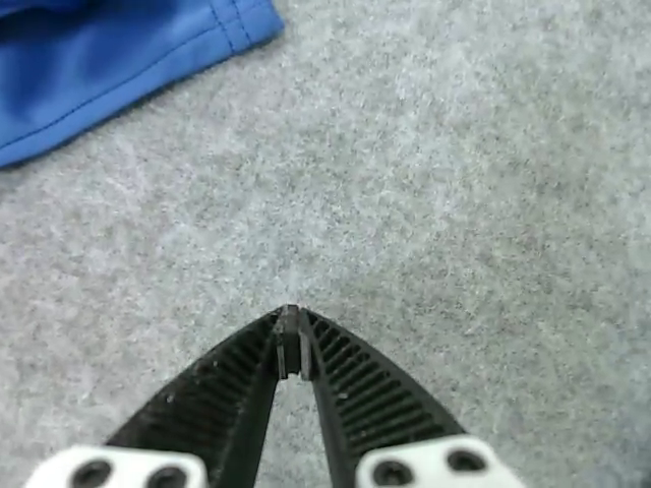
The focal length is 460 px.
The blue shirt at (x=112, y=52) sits 14.5 cm from the camera.
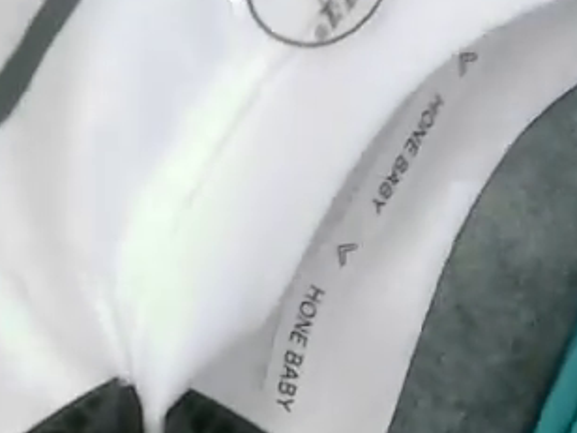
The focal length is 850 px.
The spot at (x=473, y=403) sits 20.1 cm from the camera.
